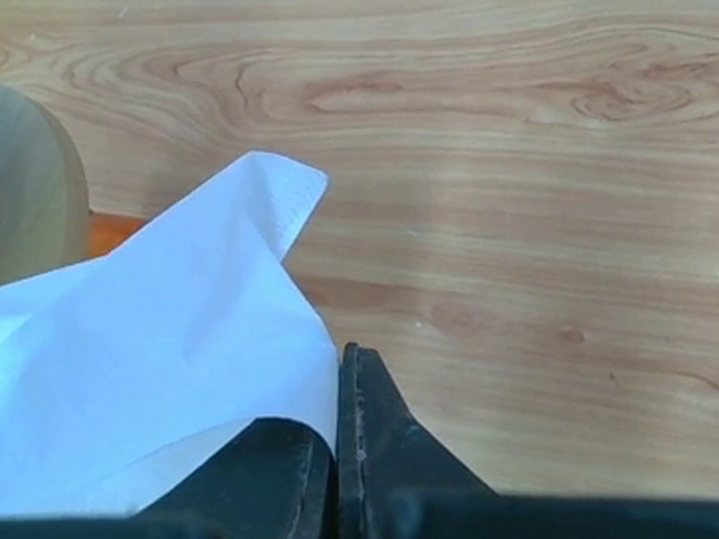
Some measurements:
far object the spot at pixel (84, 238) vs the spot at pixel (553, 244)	the spot at pixel (553, 244)
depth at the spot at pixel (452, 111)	37.7 cm
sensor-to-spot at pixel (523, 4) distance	37.6 cm
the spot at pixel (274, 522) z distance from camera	7.5 cm
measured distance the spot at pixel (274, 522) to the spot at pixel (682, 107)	31.0 cm
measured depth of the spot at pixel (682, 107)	33.9 cm
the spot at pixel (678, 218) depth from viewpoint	33.0 cm
